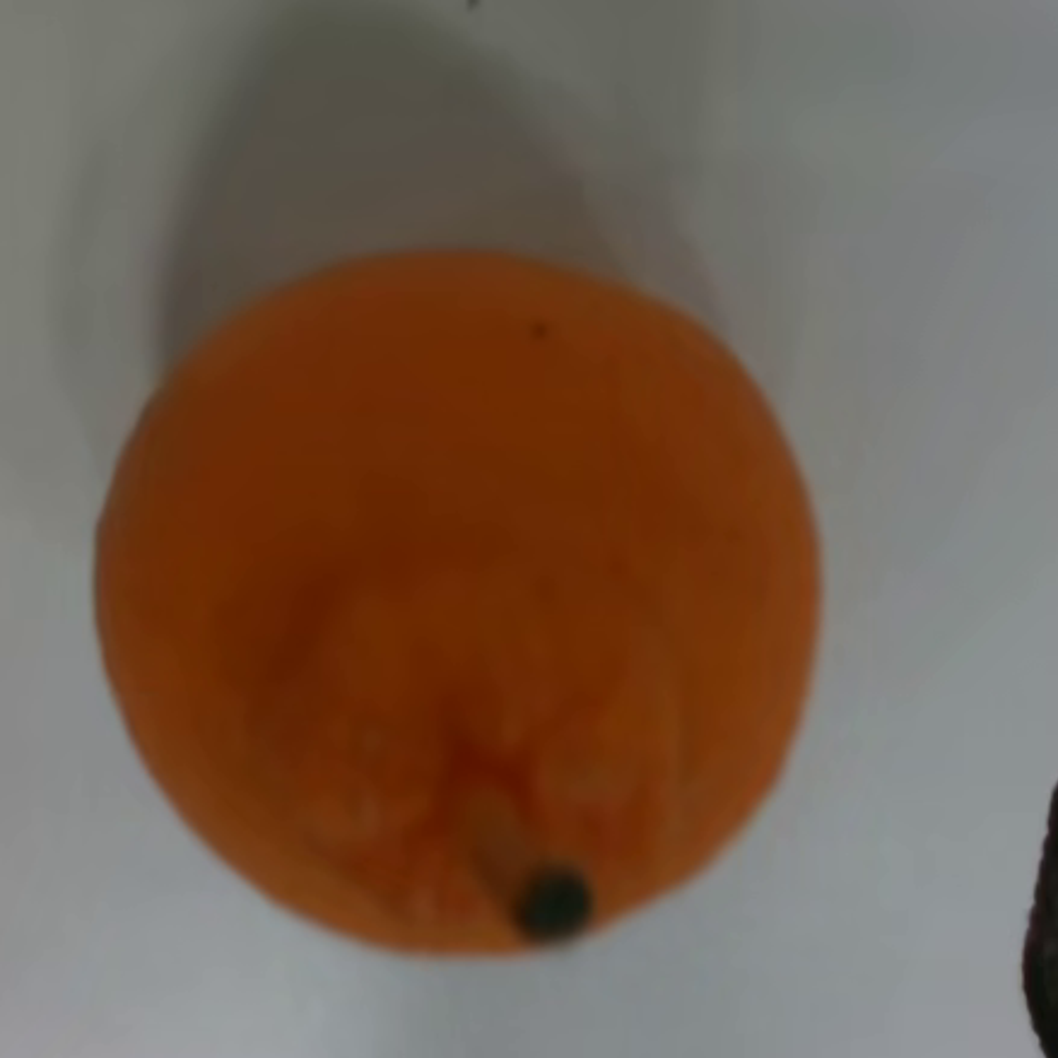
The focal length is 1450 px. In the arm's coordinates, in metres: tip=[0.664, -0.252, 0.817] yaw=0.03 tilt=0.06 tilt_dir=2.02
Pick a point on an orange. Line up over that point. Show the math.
Orange: pixel (451, 577)
Where the gripper would land: (478, 822)
Gap right in the picture ≈ -0.002 m
Gap up in the picture ≈ 0.018 m
Picture right, in the arm's axes = (cos(yaw), sin(yaw)) = (cos(0.03), sin(0.03)) = (1.000, 0.030)
Picture up, in the arm's axes = (-sin(yaw), cos(yaw)) = (-0.030, 1.000)
Move = gap right × picture right + gap up × picture up = -0.002 × (1.000, 0.030) + 0.018 × (-0.030, 1.000) = (-0.003, 0.018) m
New position = tip + move = (0.664, -0.252) + (-0.003, 0.018) = (0.661, -0.234) m
Length of the move = √((-0.003)² + 0.018²) = 0.018 m
Lined up to begin with (within 0.02 m)? 0.018 < 0.02, so yes
